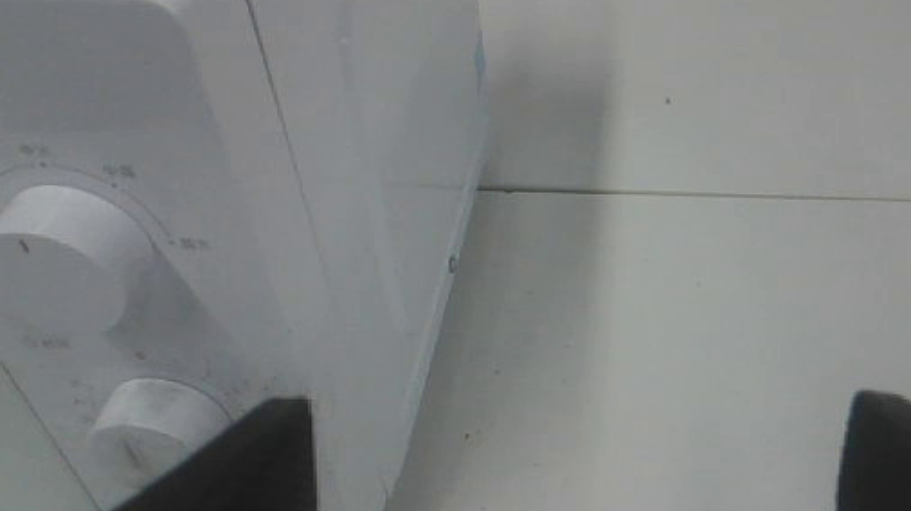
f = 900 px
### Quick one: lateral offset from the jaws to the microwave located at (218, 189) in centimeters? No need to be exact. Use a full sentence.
Relative to the jaws, the side-to-side position of the microwave located at (218, 189) is 9cm to the left.

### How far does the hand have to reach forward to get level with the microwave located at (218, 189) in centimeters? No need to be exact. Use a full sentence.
Projected onto the approach axis, the distance from the fingertips to the microwave located at (218, 189) comes to 11cm.

